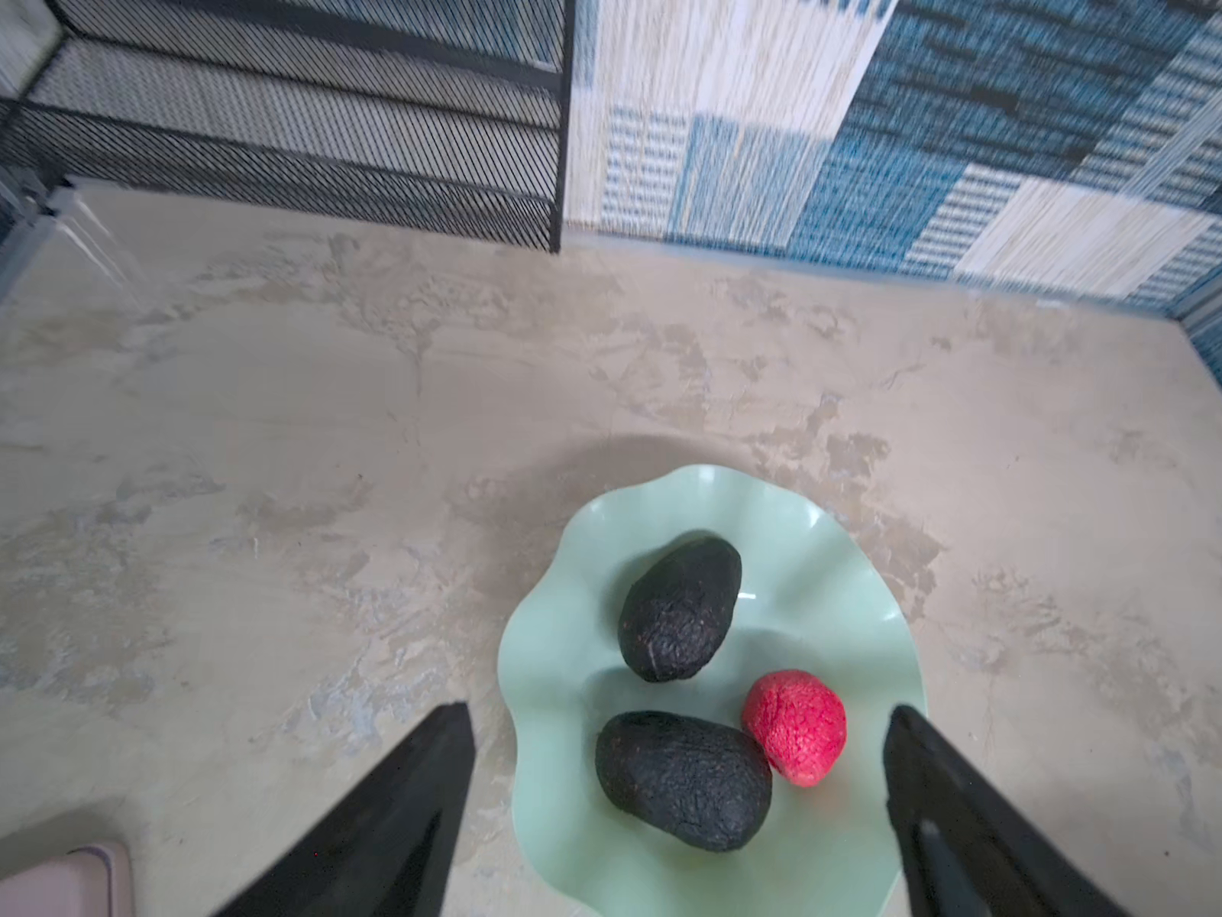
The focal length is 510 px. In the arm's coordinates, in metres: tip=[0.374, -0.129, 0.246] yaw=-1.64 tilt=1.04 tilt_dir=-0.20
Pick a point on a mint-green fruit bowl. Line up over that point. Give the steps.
Mint-green fruit bowl: at (817, 616)
Going straight down, the gripper lands at: (582, 772)
Error right in the picture ≈ 0.141 m
Error up in the picture ≈ 0.080 m
Picture right, in the arm's axes = (cos(yaw), sin(yaw)) = (cos(-1.64), sin(-1.64)) = (-0.069, -0.998)
Picture up, in the arm's axes = (-sin(yaw), cos(yaw)) = (0.998, -0.069)
Move = error right × picture right + error up × picture up = 0.141 × (-0.069, -0.998) + 0.080 × (0.998, -0.069) = (0.070, -0.146) m
Target = tip + move = (0.374, -0.129) + (0.070, -0.146) = (0.444, -0.275) m
Length of the move = √(0.070² + (-0.146)²) = 0.162 m
Lined up before the move (within 0.02 m)? 0.162 ≥ 0.02, so no
